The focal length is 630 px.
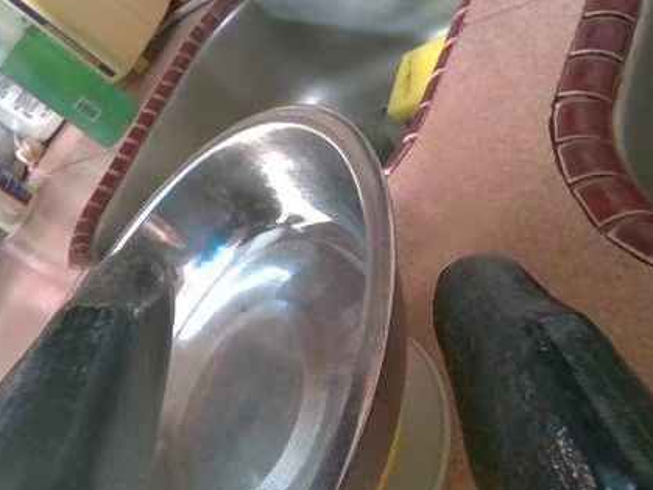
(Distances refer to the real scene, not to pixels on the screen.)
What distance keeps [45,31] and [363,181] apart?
62.5 cm

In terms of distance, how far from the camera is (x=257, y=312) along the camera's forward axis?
185 millimetres

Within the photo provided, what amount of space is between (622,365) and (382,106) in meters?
0.557

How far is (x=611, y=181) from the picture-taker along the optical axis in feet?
0.659

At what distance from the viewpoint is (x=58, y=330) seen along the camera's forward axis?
0.227ft

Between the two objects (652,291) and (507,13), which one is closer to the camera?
(652,291)

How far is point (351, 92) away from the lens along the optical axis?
0.646m

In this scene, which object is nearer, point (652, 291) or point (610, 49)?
point (652, 291)

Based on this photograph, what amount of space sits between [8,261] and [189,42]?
0.350 meters

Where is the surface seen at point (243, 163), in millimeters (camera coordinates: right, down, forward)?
(-24, -24, 183)

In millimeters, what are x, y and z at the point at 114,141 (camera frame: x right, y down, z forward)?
(-224, -109, 643)

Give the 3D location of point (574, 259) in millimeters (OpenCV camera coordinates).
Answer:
(71, 4, 190)

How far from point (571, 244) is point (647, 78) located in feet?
0.257

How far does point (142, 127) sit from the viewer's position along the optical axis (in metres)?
0.624

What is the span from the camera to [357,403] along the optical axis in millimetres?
85

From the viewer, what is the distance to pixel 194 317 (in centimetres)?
21.0

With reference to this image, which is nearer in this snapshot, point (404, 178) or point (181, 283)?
point (181, 283)

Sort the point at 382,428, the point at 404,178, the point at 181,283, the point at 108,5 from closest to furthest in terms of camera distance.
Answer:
the point at 382,428 → the point at 181,283 → the point at 404,178 → the point at 108,5

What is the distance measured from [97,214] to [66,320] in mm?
553

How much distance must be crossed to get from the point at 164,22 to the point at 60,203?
244 millimetres

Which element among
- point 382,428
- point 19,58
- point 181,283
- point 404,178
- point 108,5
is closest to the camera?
point 382,428

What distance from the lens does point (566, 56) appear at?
23.7 cm

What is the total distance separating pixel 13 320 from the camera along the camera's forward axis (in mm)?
579
